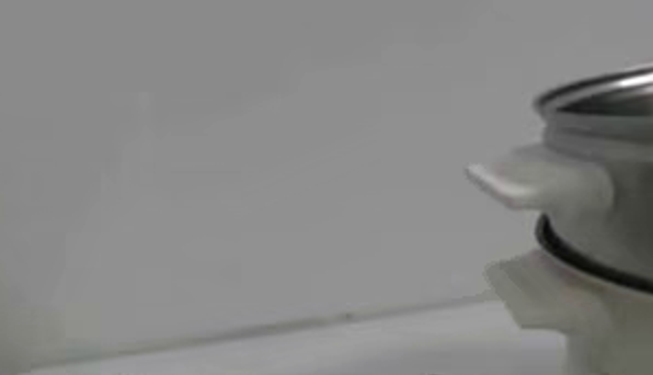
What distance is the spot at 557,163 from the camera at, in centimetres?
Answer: ~34.7 centimetres.
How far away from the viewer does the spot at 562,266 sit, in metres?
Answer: ~0.364 metres.
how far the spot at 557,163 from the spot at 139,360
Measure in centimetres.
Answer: ~46.8 centimetres.
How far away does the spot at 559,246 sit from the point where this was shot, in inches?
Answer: ~14.8 inches.
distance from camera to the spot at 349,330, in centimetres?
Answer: ~68.8 centimetres.
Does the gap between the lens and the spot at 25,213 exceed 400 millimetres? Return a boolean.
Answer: True
